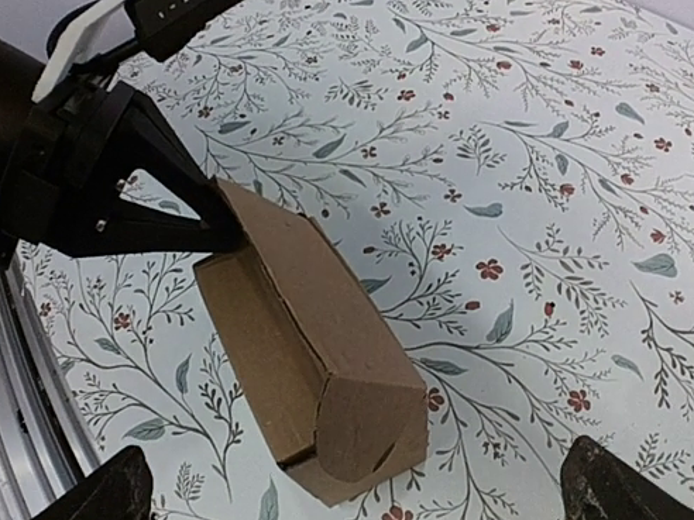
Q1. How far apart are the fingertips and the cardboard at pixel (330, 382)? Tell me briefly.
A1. Straight-line range from the fingertips to the cardboard: 39 mm.

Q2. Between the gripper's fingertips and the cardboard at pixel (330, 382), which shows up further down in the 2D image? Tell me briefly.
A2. In the 2D image, the gripper's fingertips appear further down.

